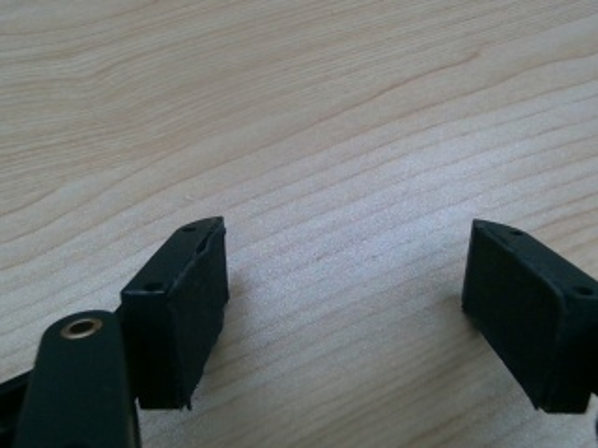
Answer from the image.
Can you tell me which is farther away, the point at (264,404) or the point at (135,234)?
the point at (135,234)
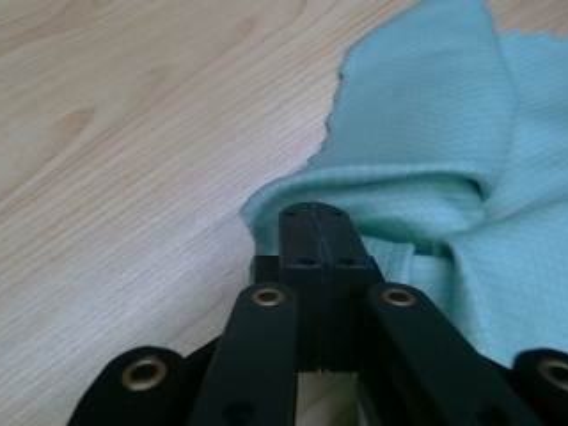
Can you tell me which is farther away, the point at (36,71) or the point at (345,286)?
the point at (36,71)
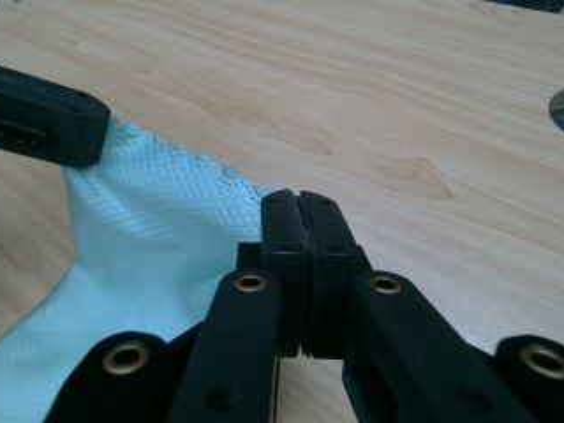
Can you tell me which is farther away, the point at (173,133) or the point at (524,177)?
the point at (173,133)
